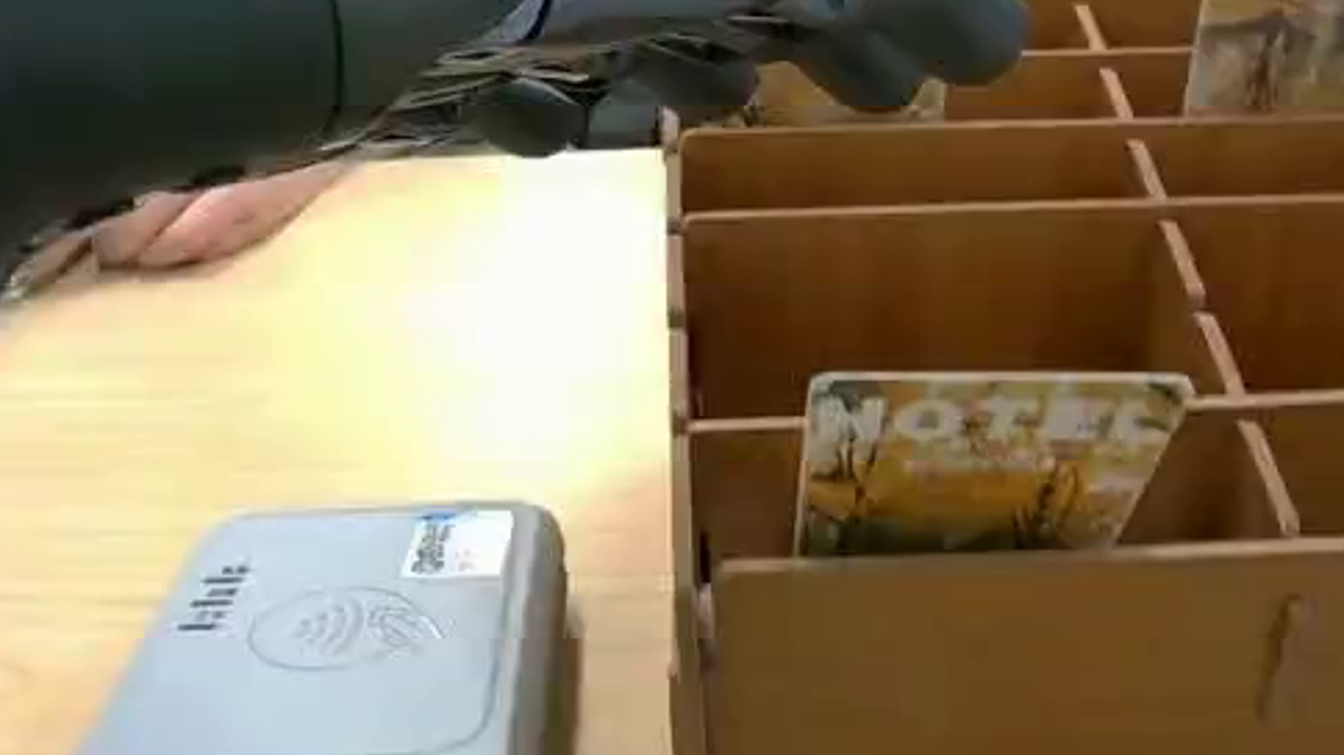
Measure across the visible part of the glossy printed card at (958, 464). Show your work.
Actual span ≈ 5.3 cm
Edge pixels: (801, 464), (1159, 464)
Apparent span = 1159 − 801 = 358 px
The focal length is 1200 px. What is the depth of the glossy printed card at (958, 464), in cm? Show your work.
Distance from the camera = focal length × actual span / apparent span = 1200 × 5.3 / 358 = 17.8 cm
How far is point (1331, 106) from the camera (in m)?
0.260
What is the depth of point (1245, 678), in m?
0.194
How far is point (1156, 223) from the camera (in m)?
0.234
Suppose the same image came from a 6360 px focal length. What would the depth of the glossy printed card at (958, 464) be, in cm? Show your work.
Distance from the camera = focal length × actual span / apparent span = 6360 × 5.3 / 358 = 94.2 cm
